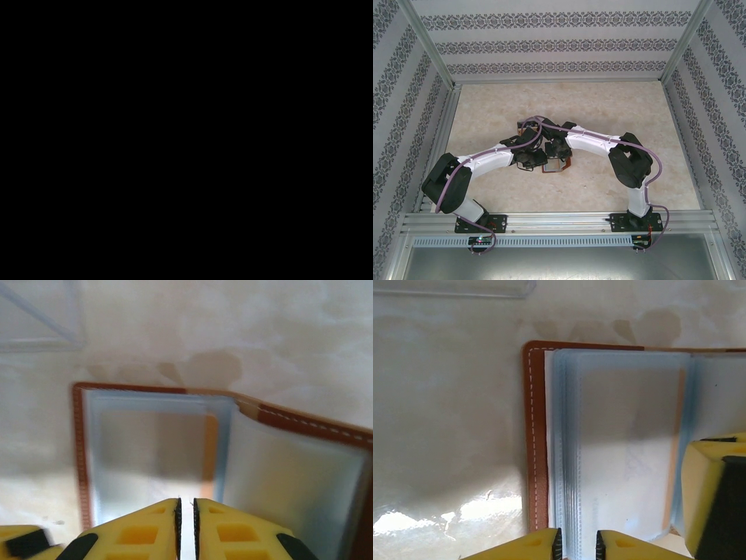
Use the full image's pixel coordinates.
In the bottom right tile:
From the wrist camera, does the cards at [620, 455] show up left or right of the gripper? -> right
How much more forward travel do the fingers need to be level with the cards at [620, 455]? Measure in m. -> 0.039 m
